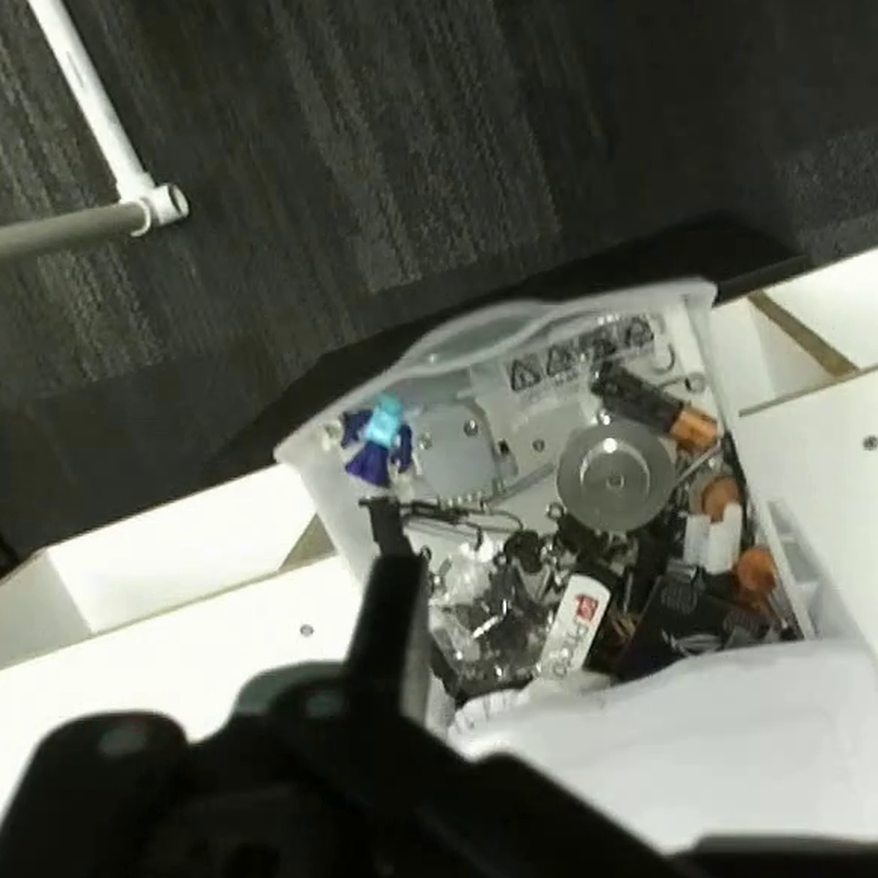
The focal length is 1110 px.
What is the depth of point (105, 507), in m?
1.41
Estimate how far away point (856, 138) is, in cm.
122.5
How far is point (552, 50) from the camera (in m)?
1.21
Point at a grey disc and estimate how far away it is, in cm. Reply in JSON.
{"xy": [615, 463], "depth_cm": 41.0}
